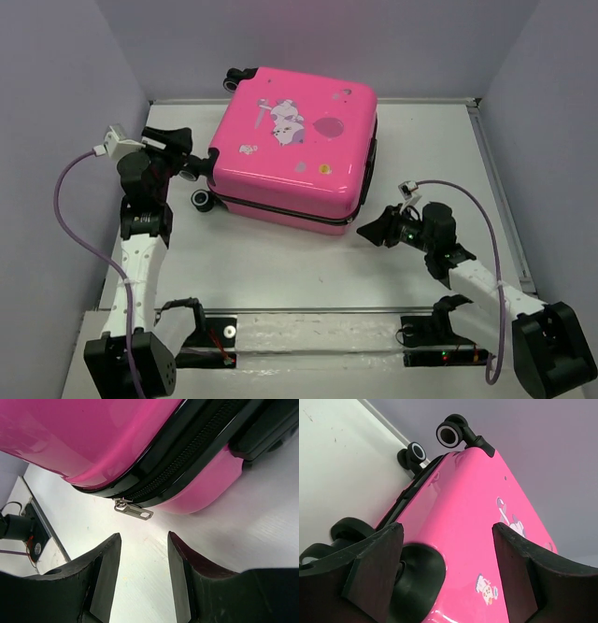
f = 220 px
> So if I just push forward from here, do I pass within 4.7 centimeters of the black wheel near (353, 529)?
No.
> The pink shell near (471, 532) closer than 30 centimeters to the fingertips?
Yes.
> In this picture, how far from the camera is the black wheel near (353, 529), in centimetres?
20
